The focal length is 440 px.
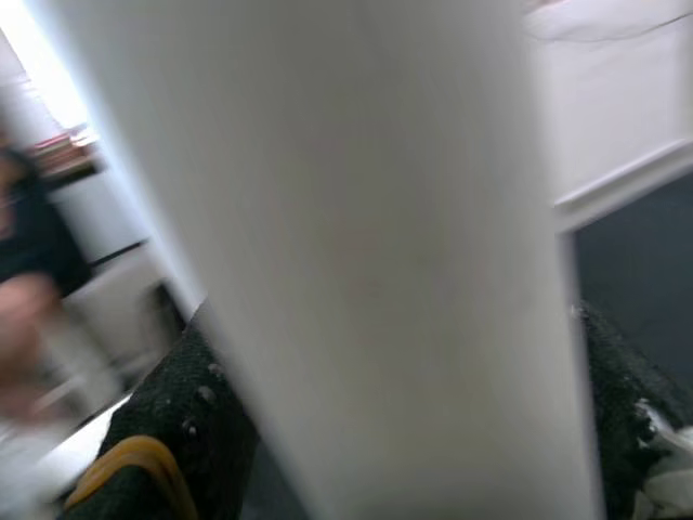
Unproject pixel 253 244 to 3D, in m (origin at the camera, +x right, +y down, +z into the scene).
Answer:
(-0.011, -0.002, 0.050)

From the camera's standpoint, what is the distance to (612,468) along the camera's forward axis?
65 mm

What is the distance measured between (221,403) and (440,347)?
32mm

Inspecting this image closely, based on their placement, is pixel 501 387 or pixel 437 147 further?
pixel 501 387

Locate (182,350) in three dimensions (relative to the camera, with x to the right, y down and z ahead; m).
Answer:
(-0.027, 0.015, 0.071)

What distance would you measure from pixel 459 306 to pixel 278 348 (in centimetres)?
2.4

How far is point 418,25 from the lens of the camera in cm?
4.0

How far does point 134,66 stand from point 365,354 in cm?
3.9

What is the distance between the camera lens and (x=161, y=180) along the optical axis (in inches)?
1.78

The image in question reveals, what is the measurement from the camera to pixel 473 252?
0.163 ft

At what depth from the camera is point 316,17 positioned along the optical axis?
0.059 m

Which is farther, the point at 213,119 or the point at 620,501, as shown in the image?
the point at 620,501

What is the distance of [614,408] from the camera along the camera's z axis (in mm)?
60

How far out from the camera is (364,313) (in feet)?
0.167

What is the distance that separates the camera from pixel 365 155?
0.043m

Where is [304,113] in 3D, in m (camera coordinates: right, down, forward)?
(-0.004, -0.014, 0.042)

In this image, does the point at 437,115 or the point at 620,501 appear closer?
the point at 437,115

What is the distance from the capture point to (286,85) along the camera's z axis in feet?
0.139

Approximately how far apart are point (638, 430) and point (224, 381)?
0.058 metres

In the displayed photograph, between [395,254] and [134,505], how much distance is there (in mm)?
46
